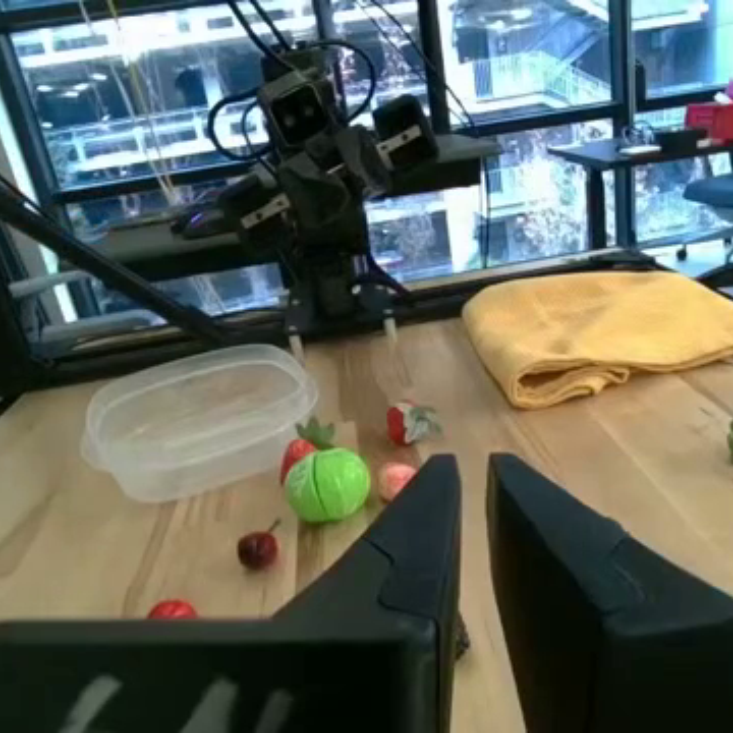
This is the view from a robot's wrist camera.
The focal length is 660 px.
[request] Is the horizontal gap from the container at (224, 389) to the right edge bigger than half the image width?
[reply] Yes
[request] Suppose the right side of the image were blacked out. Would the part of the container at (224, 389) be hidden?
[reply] No
